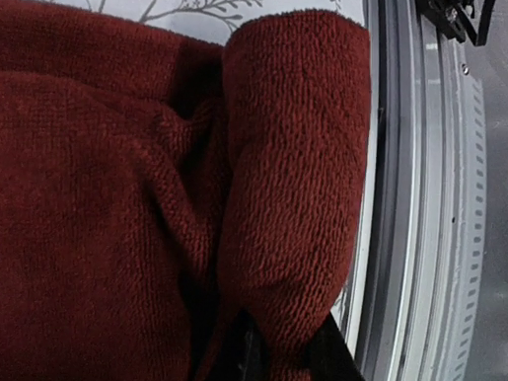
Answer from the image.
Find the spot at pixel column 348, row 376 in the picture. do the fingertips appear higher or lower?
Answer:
Higher.
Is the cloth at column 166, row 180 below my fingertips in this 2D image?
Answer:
No.
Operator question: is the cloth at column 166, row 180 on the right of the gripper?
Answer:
No
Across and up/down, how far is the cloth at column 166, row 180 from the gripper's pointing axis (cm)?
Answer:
3.1 cm left; 4.3 cm up.
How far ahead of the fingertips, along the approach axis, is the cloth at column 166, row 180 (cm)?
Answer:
1.1 cm forward.
